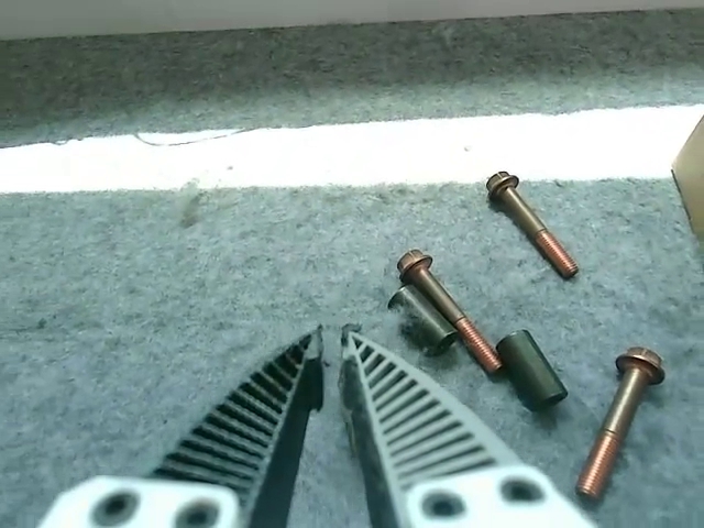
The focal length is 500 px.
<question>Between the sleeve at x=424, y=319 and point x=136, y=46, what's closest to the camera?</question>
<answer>The sleeve at x=424, y=319</answer>
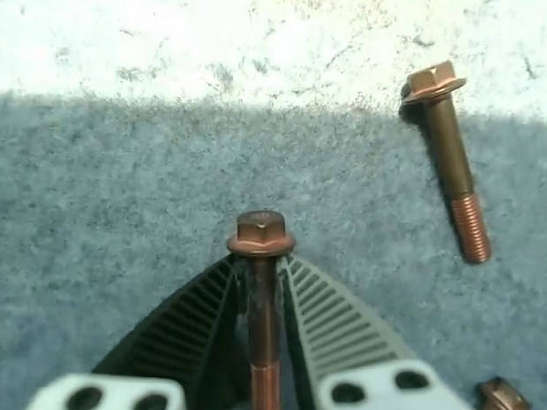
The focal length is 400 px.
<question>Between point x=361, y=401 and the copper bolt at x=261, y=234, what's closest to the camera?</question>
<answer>Point x=361, y=401</answer>
